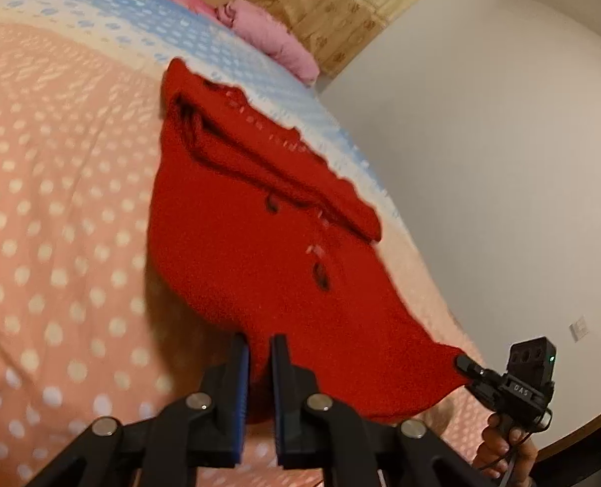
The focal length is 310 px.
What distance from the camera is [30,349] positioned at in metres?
0.09

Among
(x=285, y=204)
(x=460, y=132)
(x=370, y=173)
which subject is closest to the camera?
(x=285, y=204)

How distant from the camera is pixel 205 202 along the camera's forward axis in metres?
0.24

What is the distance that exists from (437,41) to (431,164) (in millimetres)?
931

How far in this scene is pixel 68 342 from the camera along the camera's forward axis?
0.339 ft

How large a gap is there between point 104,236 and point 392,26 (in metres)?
2.37

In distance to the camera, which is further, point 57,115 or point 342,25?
point 342,25

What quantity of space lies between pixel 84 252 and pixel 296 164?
32.6 centimetres

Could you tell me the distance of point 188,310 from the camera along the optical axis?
6.61 inches

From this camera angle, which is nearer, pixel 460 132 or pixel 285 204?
pixel 285 204

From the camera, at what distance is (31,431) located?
0.227ft

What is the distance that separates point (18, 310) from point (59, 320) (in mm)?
22

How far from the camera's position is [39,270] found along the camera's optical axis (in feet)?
0.36

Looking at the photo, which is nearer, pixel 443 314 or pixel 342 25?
pixel 443 314

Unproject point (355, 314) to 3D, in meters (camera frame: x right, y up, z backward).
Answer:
(0.056, -0.070, -0.296)

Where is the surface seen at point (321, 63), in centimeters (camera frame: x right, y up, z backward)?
(17.1, 117.6, -173.9)

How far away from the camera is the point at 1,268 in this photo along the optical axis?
9.3cm

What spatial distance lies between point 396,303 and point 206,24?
1053 millimetres

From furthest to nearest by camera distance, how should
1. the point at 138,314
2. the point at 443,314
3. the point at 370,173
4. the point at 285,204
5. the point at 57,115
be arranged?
the point at 370,173 → the point at 443,314 → the point at 285,204 → the point at 57,115 → the point at 138,314

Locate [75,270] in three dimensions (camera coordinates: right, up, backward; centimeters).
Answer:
(-11.6, -1.2, -12.5)

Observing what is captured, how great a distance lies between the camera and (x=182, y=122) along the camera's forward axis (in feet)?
0.90

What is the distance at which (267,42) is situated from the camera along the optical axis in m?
1.16

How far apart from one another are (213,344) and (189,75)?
35.3 cm
